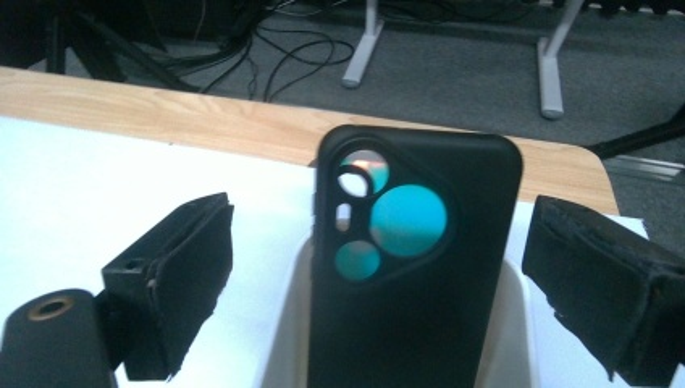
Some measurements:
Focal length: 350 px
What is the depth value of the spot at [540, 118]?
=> 1.28 meters
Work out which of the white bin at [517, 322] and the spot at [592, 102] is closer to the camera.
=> The white bin at [517, 322]
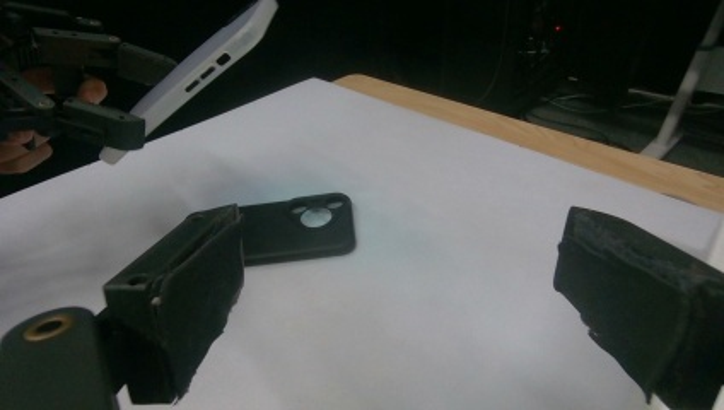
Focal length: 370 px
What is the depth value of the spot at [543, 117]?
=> 1.76 meters
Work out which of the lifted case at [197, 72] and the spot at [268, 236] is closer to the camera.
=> The lifted case at [197, 72]
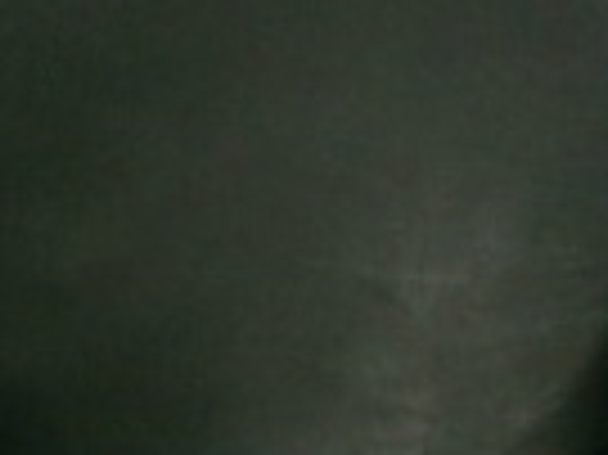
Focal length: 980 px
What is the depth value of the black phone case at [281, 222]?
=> 0.10 meters
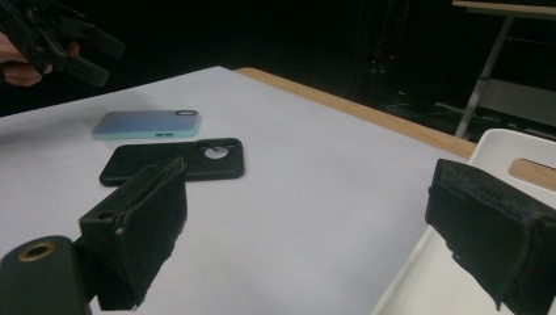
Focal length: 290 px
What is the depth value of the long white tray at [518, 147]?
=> 0.24 meters
